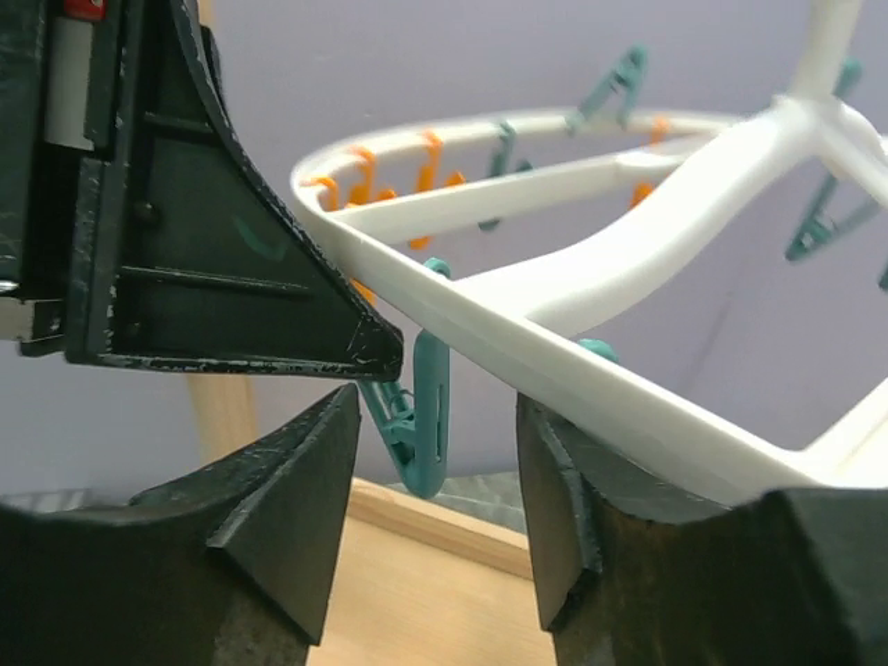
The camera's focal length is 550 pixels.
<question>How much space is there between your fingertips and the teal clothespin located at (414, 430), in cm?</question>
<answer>roughly 2.7cm</answer>
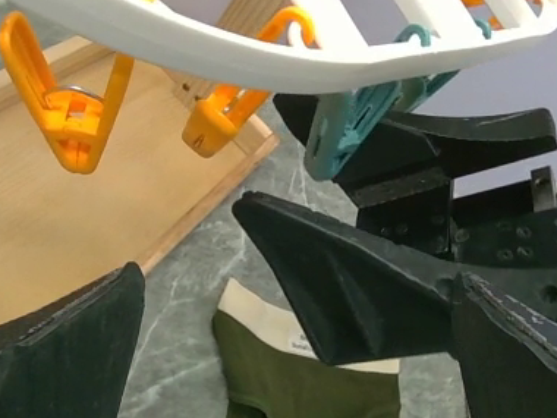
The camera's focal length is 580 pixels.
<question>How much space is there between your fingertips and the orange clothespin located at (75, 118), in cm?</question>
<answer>roughly 8.2cm</answer>
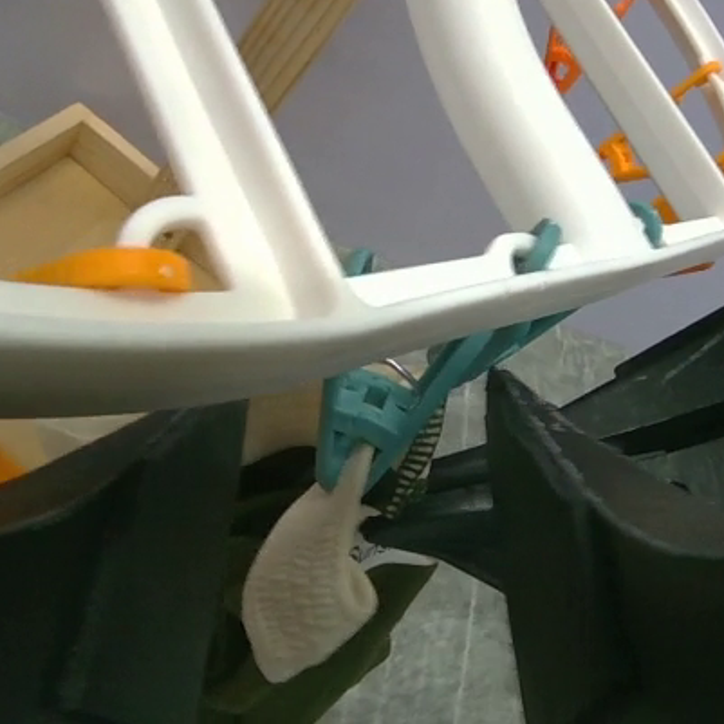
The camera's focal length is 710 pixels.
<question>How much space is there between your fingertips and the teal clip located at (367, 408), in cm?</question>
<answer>roughly 0.6cm</answer>
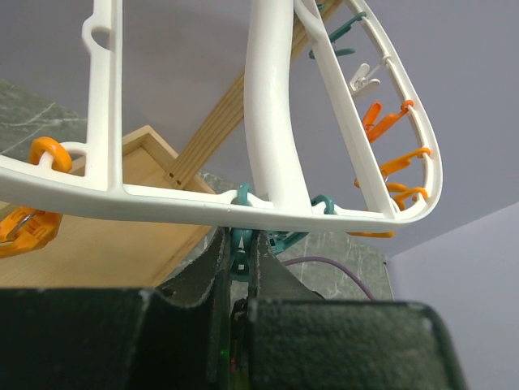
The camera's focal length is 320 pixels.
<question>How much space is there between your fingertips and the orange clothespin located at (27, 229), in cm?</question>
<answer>roughly 8.5cm</answer>
